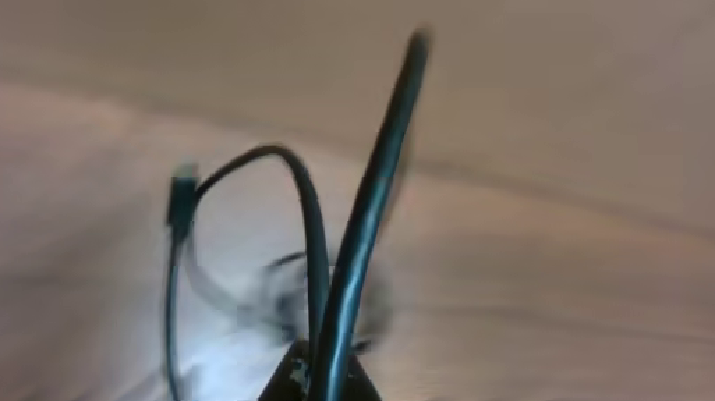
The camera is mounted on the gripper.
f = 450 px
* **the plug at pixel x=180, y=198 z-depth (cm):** 40.7
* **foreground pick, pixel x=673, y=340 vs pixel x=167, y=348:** pixel x=167, y=348
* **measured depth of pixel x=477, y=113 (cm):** 44.2
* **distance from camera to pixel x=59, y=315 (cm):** 34.2
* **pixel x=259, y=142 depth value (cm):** 45.4
